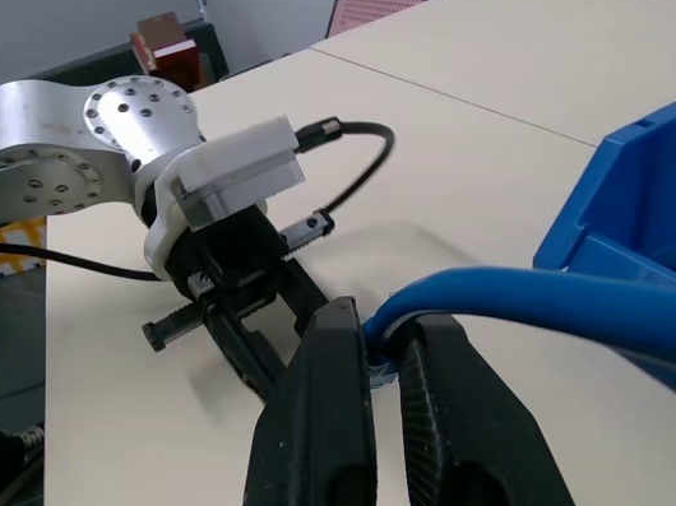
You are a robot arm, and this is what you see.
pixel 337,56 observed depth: 0.690 m
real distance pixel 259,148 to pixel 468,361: 0.123 m
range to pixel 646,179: 0.219 m
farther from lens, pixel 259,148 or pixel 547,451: pixel 259,148
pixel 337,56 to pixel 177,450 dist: 0.589 m
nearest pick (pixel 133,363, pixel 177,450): pixel 177,450
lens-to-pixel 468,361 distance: 0.074 m
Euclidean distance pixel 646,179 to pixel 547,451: 0.198 m
